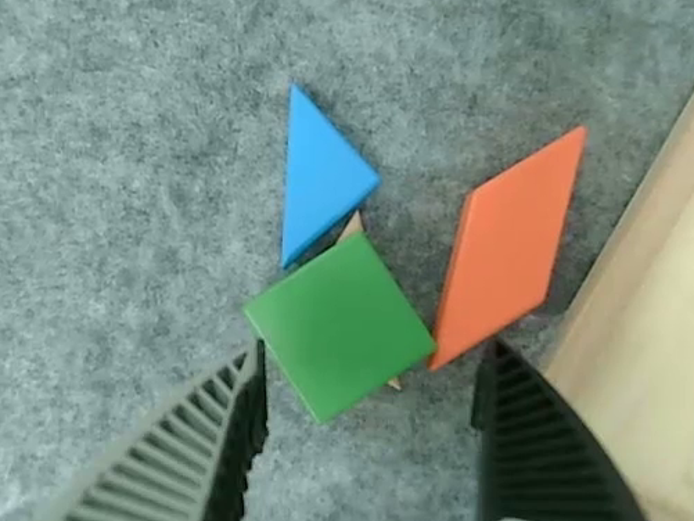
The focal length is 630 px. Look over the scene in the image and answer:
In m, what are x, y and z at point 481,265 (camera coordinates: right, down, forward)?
(0.032, 0.001, 0.149)

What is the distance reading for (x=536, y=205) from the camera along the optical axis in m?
0.150

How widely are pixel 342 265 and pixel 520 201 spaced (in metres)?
0.045

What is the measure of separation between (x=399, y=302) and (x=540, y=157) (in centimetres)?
4.8

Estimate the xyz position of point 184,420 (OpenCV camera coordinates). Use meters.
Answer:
(-0.027, 0.026, 0.102)

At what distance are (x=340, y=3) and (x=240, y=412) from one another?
10.1 centimetres

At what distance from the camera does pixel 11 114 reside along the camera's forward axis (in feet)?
0.482

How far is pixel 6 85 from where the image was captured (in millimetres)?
147

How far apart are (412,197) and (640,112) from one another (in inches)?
2.41

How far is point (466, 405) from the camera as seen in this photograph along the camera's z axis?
6.20 inches

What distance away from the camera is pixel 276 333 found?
0.456 feet

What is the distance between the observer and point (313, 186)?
0.477ft

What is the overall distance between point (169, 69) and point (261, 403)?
8.3cm

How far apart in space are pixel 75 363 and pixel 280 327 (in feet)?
0.173

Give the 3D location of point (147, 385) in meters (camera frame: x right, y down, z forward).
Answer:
(-0.048, 0.030, 0.151)

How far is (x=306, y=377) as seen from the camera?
0.140 m

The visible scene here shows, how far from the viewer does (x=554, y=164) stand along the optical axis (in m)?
0.150

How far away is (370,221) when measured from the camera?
0.155 meters
